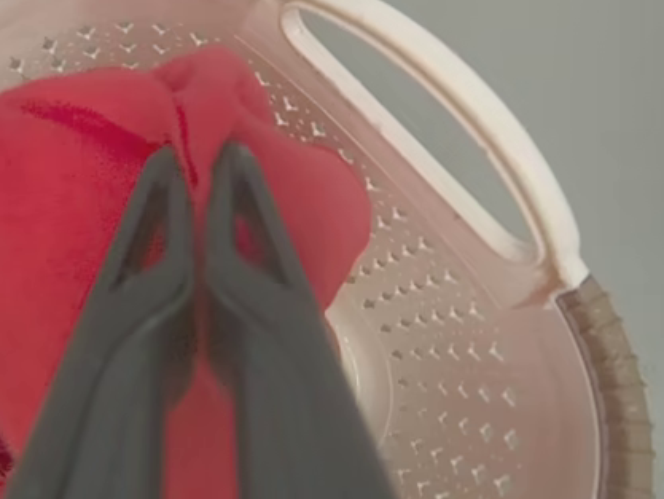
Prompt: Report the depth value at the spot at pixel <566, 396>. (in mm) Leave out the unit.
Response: 238

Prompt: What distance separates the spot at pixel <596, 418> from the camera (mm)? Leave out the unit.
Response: 227

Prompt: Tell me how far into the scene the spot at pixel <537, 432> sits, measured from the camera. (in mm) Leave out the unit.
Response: 251

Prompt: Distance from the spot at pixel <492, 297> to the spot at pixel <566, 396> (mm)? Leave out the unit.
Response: 35

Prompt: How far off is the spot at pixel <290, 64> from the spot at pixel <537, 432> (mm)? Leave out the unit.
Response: 133

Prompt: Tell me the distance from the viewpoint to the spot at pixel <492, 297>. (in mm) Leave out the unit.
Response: 255

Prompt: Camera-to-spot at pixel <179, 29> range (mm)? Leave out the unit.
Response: 245

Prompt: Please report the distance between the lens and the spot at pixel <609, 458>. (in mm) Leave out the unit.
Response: 221

